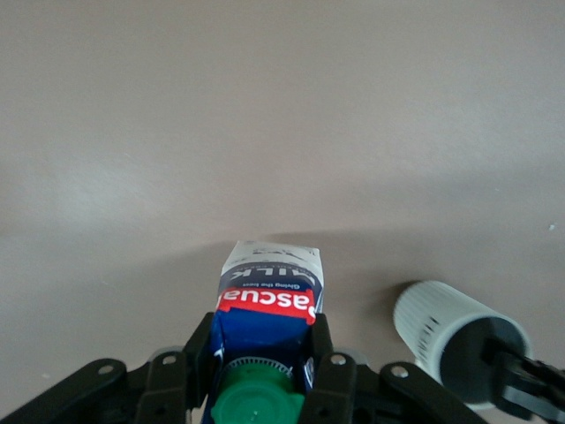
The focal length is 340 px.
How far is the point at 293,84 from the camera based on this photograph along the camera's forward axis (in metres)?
0.36

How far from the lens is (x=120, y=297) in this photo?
14.41 inches

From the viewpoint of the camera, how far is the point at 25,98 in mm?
347

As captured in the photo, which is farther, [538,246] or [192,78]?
[538,246]

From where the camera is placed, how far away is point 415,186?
1.208 ft

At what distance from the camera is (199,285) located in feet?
1.21

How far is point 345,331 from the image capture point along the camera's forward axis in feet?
1.24

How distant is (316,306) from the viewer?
0.16 m

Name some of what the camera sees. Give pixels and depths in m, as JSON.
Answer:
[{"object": "blue carton", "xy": [269, 301], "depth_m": 0.148}, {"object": "cup", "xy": [441, 331], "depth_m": 0.270}]

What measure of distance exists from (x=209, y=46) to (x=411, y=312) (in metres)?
0.33

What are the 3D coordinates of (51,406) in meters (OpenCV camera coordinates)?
(-0.063, 0.051, 0.091)

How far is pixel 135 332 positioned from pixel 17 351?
0.419ft

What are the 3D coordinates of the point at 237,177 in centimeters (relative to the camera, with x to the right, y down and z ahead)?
(-5.0, -4.1, 36.1)

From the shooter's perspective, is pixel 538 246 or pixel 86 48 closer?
pixel 86 48

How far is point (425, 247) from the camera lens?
0.37 meters

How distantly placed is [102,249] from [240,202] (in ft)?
0.51

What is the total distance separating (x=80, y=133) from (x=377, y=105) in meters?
0.31
